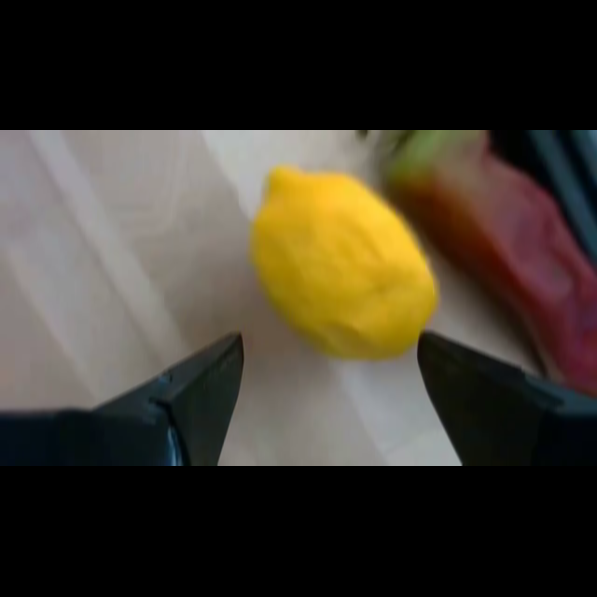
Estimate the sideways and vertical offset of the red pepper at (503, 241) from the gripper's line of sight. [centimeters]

Roughly 5.2 centimeters to the right and 4.0 centimeters up.

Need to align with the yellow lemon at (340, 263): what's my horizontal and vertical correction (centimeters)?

Move 0.0 centimeters to the right and 3.6 centimeters up to align with the yellow lemon at (340, 263).

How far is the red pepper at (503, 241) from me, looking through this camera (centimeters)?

Estimated at 9.1 centimeters.

